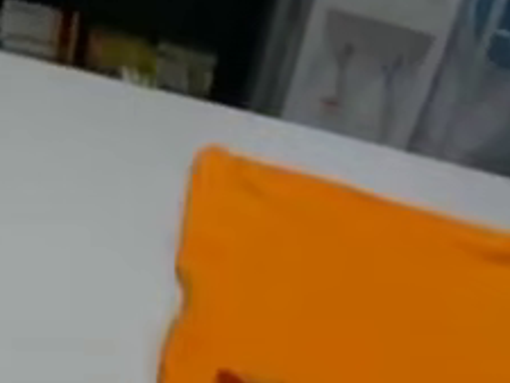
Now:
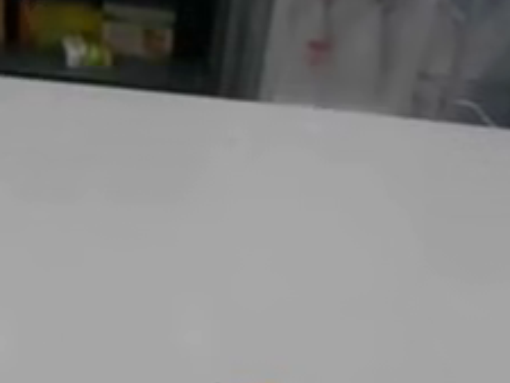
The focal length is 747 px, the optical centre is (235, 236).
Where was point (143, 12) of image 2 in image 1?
[190, 54]
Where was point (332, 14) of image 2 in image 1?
[344, 77]
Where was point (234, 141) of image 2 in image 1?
[217, 129]
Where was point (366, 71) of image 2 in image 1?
[369, 128]
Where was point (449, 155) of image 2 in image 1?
[354, 158]
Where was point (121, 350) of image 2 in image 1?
[130, 200]
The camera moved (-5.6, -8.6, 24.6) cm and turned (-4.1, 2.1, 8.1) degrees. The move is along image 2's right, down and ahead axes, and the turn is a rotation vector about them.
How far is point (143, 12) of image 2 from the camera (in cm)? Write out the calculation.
In image 1: (190, 54)
Lens distortion: small
Without the rotation = (190, 54) rotated by (4.1, -2.1, -8.1) degrees = (132, 6)
Parallax in x = 132 - 143 = -11 px
Pixels from centre = 132 - 235 = -103 px
Depth = (focal length * move right - pixels from centre * move ahead) / parallax = (747 * (-5.6) - (-103) * 24.6) / (-11) = (-4183.2 - (-2533.8)) / (-11) = -1649.4 / (-11) = 149.9 cm
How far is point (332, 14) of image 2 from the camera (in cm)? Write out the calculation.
In image 1: (344, 77)
Lens distortion: small
Without the rotation = (344, 77) rotated by (4.1, -2.1, -8.1) degrees = (290, 9)
Parallax in x = 290 - 332 = -42 px
Pixels from centre = 290 - 235 = 55 px
Depth = (focal length * move right - pixels from centre * move ahead) / parallax = (747 * (-5.6) - 55 * 24.6) / (-42) = (-4183.2 - 1353) / (-42) = -5536.2 / (-42) = 131.8 cm
